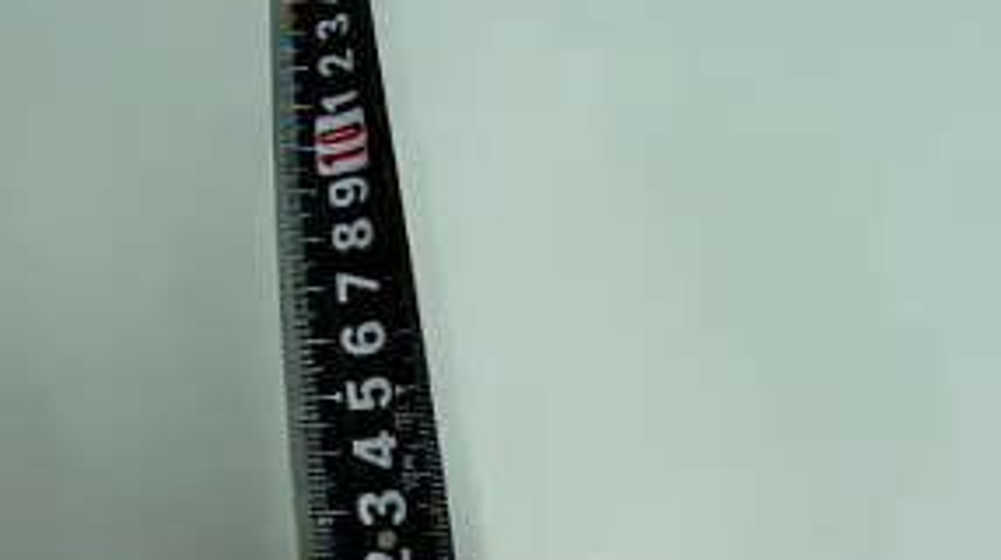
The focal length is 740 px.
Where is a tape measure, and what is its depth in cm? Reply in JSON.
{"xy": [365, 428], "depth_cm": 11.9}
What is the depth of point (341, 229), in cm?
13.2
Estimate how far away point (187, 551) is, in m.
0.13
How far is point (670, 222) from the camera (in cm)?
15.1
